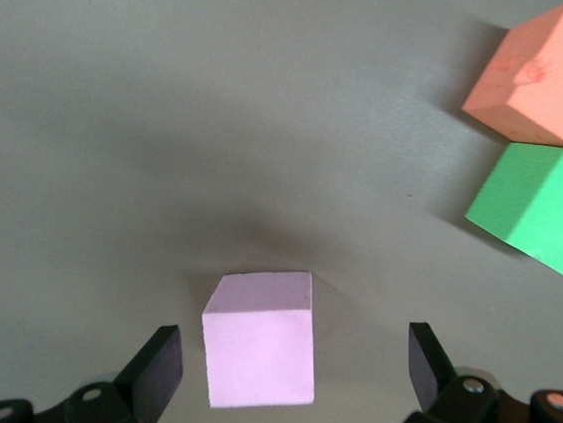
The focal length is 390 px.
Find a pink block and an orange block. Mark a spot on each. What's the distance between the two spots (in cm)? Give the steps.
Pink block: at (257, 314), depth ≈ 21.4 cm
Orange block: at (559, 83), depth ≈ 19.7 cm
Difference in the image plane ≈ 20.1 cm
Depth difference = 21.4 - 19.7 = 1.7 cm
Distance = √(difference in the image plane² + depth difference²) = √(20.1² + 1.7²) = 20.2 cm
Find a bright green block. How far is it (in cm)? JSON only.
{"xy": [545, 201], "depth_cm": 20.9}
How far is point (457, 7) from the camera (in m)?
0.244
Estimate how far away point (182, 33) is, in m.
0.241
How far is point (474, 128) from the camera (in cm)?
25.7
